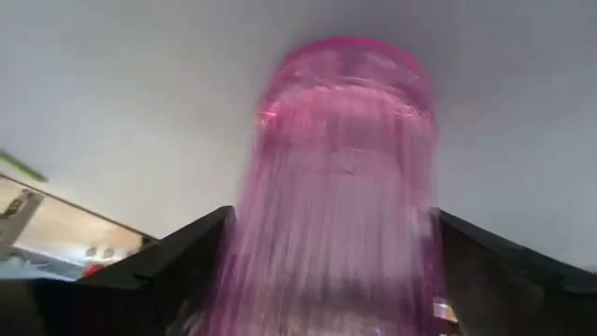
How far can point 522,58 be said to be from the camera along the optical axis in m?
0.095

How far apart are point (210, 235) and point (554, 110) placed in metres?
0.129

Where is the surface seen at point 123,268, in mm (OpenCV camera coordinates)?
(-38, 21, 63)

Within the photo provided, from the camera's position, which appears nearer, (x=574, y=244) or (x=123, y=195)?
(x=574, y=244)

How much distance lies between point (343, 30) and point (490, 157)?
93 mm

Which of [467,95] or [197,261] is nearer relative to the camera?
[197,261]

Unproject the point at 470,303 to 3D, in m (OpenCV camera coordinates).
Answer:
(0.046, 0.037, 0.082)

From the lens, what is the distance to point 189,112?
143mm

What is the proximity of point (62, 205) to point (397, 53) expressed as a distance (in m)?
0.323

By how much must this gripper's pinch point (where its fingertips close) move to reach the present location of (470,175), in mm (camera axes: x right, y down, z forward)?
(75, -16, 43)

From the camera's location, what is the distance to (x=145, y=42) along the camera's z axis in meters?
0.111

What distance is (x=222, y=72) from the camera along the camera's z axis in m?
0.119

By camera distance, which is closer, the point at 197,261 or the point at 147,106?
the point at 197,261

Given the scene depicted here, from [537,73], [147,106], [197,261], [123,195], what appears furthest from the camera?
[123,195]

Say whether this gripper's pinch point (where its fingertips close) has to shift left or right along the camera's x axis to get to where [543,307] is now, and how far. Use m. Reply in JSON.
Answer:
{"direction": "right", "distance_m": 0.038}

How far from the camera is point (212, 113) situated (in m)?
0.141

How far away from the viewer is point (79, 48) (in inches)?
4.64

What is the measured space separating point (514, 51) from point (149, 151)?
18.1 cm

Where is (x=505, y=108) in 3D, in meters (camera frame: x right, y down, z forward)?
(0.077, -0.023, 0.113)

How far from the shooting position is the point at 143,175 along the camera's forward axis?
8.12 inches

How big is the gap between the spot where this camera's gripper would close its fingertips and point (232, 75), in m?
0.069

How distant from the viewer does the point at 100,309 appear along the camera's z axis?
4.7cm

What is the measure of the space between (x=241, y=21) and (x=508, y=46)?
8.5cm

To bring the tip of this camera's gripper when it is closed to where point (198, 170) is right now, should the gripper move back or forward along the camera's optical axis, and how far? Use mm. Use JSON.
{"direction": "forward", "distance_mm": 81}

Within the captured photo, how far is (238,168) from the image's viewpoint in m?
0.181

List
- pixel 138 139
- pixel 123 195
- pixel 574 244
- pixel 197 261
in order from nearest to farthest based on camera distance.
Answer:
1. pixel 197 261
2. pixel 138 139
3. pixel 574 244
4. pixel 123 195

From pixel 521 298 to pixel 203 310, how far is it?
0.077 meters
